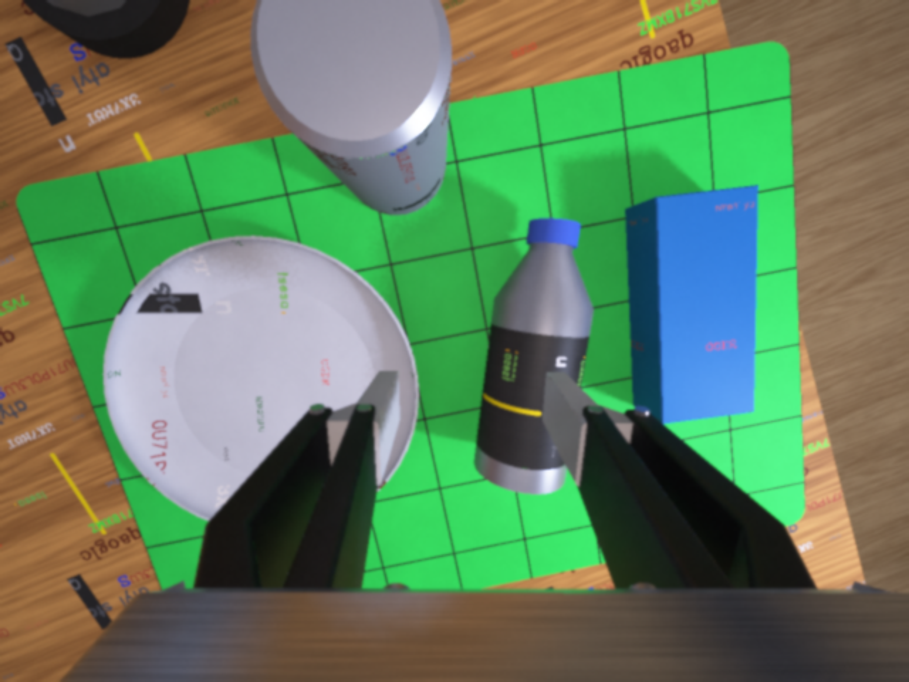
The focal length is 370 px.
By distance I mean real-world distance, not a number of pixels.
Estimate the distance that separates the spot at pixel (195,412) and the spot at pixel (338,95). approximately 238 mm
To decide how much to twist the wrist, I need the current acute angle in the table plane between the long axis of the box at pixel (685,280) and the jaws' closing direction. approximately 83 deg
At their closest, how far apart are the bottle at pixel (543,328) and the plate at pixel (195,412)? approximately 41 mm
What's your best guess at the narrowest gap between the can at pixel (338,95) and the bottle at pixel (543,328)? approximately 58 mm
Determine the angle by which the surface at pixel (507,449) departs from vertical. approximately 59 deg
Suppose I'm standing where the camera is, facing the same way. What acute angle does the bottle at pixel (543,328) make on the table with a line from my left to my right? approximately 84 deg
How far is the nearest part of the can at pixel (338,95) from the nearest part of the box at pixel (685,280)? approximately 123 mm
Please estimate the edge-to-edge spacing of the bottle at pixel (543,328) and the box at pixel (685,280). approximately 40 mm
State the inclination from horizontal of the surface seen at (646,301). approximately 90 deg
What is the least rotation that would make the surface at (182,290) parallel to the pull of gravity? approximately 70 deg
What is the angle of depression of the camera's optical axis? approximately 80 deg
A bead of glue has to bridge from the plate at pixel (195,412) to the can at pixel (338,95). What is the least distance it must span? approximately 38 mm
